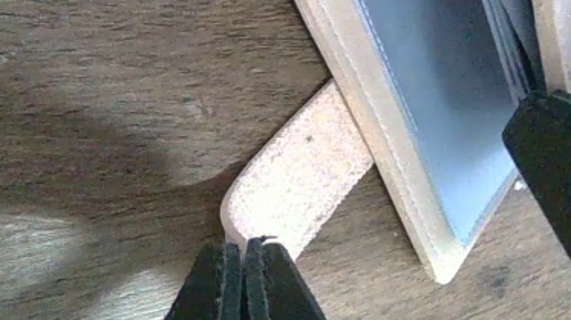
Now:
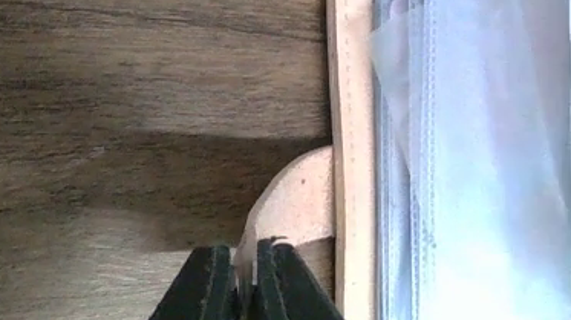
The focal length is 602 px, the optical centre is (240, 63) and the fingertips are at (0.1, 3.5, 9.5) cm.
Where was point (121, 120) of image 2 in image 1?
[27, 19]
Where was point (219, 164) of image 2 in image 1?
[158, 74]
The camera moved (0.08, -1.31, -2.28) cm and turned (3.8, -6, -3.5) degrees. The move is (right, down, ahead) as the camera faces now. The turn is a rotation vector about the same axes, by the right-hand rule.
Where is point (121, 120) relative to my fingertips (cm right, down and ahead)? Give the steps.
Match in image 1: (27, 19)
Lens distortion: small
Corrected for the turn = (27, 19) rotated by (-3.8, 6, 3.5) degrees = (98, 49)
Shift in y = 49 − 120 = -71 px
Pixels from centre = 49 − 63 = -14 px
Depth = (focal length × move down − pixels from centre × move ahead) ÷ shift = (602 × (-1.31) − (-14) × (-2.28)) ÷ (-71) = (-788.62 − 31.92) ÷ (-71) = -820.54 ÷ (-71) = 11.6 cm
Right of the camera = (x − centre x) × depth ÷ focal length = (121 − 240) × 11.6 ÷ 602 = -2.3 cm
Down from the camera = (y − centre y) × depth ÷ focal length = (120 − 63) × 11.6 ÷ 602 = 1.1 cm
From the fingertips = (right, down, depth) − fingertips = (-2.3, 1.1, 11.6) − (0.1, 3.5, 9.5) = (-2.4, -2.4, 2.1) cm
Would the fingertips close on that exact spot? no
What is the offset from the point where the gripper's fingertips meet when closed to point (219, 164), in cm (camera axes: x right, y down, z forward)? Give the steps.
Match in image 1: (158, 74)
Lens distortion: small
Corrected for the turn = (158, 74) rotated by (-3.8, 6, 3.5) degrees = (220, 111)
Shift in y = 111 − 164 = -53 px
Pixels from centre = 111 − 63 = 48 px
Depth = (focal length × move down − pixels from centre × move ahead) ÷ shift = (602 × (-1.31) − 48 × (-2.28)) ÷ (-53) = (-788.62 − (-109.44)) ÷ (-53) = -679.18 ÷ (-53) = 12.8 cm
Right of the camera = (x − centre x) × depth ÷ focal length = (219 − 240) × 12.8 ÷ 602 = -0.4 cm
Down from the camera = (y − centre y) × depth ÷ focal length = (164 − 63) × 12.8 ÷ 602 = 2.1 cm
From the fingertips = (right, down, depth) − fingertips = (-0.4, 2.1, 12.8) − (0.1, 3.5, 9.5) = (-0.5, -1.4, 3.3) cm
Would the fingertips close on that exact spot? no
